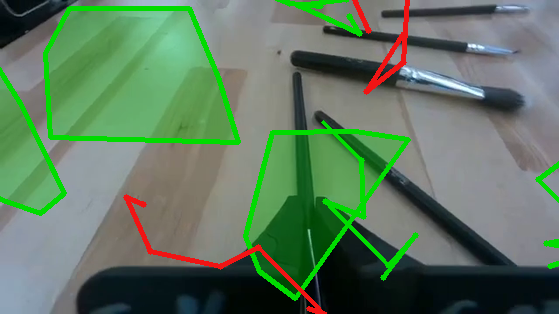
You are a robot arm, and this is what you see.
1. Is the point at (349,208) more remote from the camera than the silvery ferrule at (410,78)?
nope
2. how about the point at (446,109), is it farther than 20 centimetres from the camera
nope
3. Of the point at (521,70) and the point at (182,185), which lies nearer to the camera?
the point at (182,185)
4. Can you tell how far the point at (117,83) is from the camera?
16.6 centimetres
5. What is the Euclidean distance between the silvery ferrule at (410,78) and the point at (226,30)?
13.5 centimetres
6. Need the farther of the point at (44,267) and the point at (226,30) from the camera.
the point at (226,30)
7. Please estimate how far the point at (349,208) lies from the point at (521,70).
16.0 centimetres
